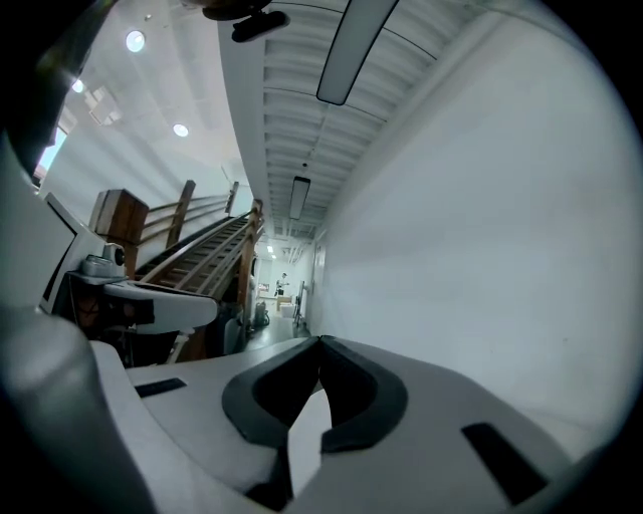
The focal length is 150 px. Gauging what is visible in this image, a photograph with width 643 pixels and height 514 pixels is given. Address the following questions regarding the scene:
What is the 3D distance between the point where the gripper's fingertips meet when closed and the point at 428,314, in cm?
79.1

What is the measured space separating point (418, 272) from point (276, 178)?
2435 mm

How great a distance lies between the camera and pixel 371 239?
4.298ft

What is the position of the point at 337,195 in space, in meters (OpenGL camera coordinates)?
(0.300, 1.180, -2.594)

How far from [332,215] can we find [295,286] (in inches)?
111.60

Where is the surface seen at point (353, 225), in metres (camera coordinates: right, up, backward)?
(0.387, 0.417, -1.744)

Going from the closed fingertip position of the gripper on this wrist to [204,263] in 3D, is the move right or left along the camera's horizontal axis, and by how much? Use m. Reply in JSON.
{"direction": "left", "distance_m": 0.926}

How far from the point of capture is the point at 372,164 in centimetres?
138.5

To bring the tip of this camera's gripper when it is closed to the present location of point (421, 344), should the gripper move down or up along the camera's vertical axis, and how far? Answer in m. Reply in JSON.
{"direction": "down", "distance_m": 0.379}

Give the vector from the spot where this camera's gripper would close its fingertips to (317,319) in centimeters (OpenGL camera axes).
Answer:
(-4.1, -111.1, -275.6)

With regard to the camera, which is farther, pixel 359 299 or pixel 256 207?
pixel 256 207

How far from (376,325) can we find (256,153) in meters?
2.174

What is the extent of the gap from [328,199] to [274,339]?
3021 millimetres

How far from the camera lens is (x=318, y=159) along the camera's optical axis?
1.818 meters

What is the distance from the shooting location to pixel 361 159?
168.1cm

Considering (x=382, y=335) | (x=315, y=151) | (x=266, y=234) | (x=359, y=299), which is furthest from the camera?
(x=266, y=234)

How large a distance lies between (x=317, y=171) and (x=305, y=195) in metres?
0.412

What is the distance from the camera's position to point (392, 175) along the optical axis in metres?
1.050

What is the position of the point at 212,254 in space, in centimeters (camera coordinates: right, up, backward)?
(-96.8, 5.5, -119.3)

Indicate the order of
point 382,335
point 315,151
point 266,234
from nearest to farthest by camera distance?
point 382,335 → point 315,151 → point 266,234

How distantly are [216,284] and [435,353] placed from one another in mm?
2069

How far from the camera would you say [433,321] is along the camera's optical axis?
0.600 metres

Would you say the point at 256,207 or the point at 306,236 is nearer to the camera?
the point at 256,207

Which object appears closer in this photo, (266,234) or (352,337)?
(352,337)

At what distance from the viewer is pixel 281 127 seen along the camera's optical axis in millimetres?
1344

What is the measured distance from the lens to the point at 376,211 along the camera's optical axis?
4.137ft

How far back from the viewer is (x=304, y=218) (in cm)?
347.9
